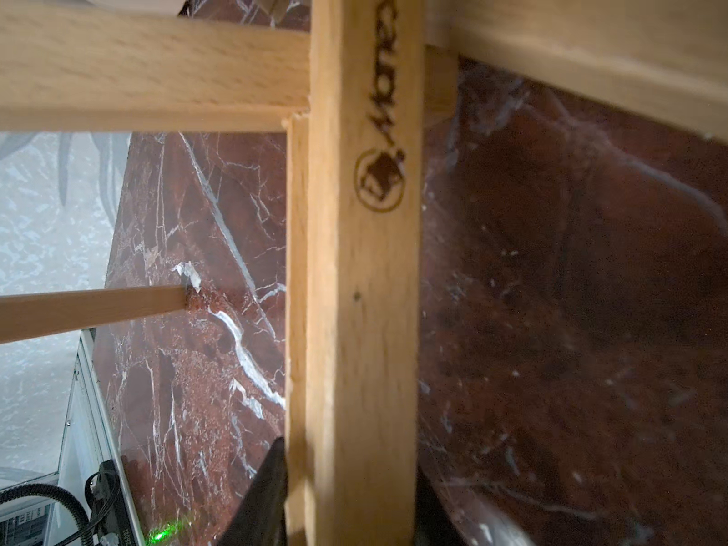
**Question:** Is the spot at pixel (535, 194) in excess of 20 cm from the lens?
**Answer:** No.

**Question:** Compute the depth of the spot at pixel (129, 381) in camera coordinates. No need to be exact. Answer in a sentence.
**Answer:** The spot at pixel (129, 381) sits about 30 cm away.

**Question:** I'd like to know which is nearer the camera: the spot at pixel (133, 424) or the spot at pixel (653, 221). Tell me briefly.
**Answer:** The spot at pixel (653, 221), I think.

